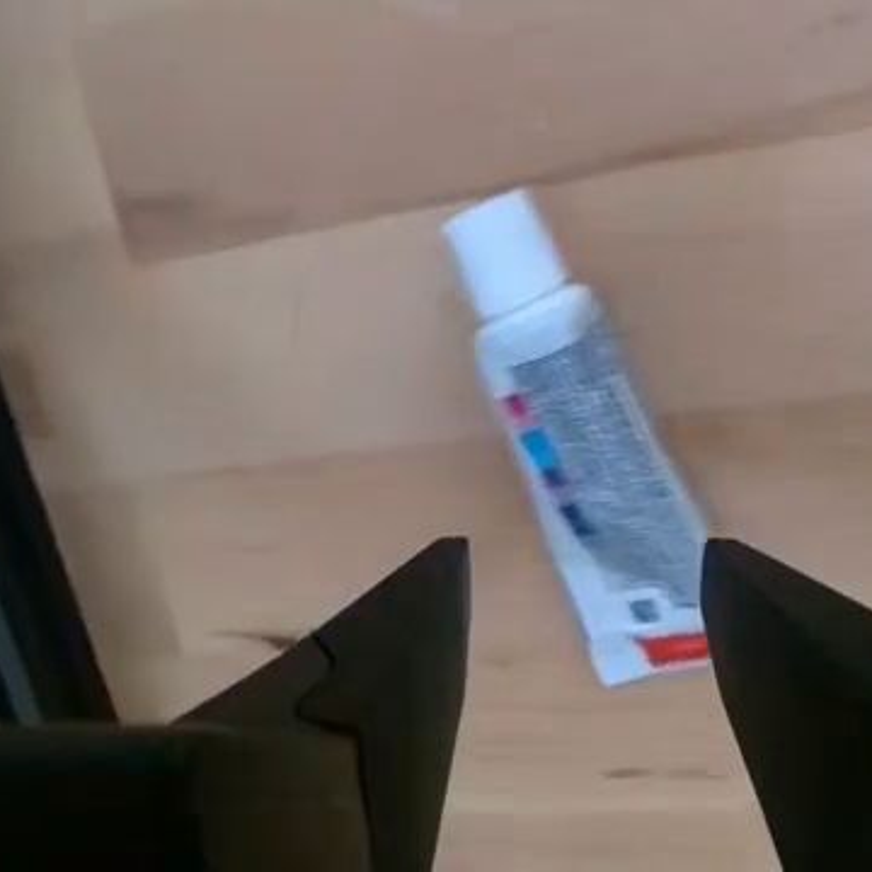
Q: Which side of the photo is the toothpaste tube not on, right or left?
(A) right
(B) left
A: B
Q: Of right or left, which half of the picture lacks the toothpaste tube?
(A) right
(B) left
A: B
